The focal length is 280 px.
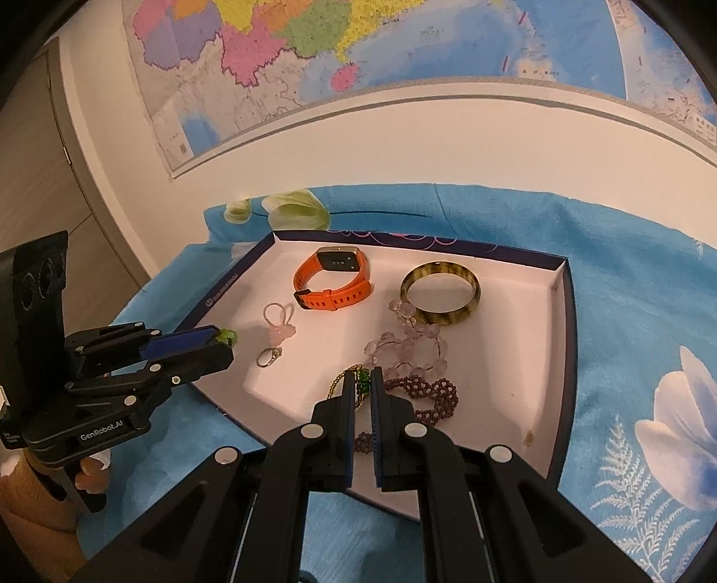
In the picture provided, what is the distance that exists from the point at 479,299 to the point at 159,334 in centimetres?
22.6

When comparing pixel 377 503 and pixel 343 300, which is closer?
pixel 377 503

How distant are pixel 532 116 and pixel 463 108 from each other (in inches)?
2.53

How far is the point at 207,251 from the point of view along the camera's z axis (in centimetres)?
40.2

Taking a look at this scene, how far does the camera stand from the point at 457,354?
0.17 metres

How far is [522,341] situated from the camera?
0.16 metres

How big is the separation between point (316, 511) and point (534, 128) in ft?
1.07

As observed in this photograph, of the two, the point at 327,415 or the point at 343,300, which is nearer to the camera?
the point at 327,415

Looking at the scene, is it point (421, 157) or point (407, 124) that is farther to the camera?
point (421, 157)

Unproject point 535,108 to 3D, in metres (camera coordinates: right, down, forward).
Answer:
(0.151, -0.174, 0.152)

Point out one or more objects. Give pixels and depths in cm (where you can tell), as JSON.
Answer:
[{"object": "pendant", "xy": [227, 334], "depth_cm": 16.5}, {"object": "purple beaded bracelet", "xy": [423, 394]}, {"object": "tray floor", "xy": [506, 358], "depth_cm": 15.3}, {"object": "small ring", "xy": [268, 357]}]

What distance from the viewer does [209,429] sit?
0.557ft

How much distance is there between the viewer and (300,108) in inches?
10.10

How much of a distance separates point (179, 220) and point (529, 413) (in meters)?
0.82

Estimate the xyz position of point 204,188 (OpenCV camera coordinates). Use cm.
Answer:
(-31.5, -24.6, 45.2)

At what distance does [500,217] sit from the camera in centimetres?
22.4

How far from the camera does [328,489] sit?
6.6 centimetres

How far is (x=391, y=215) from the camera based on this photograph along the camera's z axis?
11.22 inches
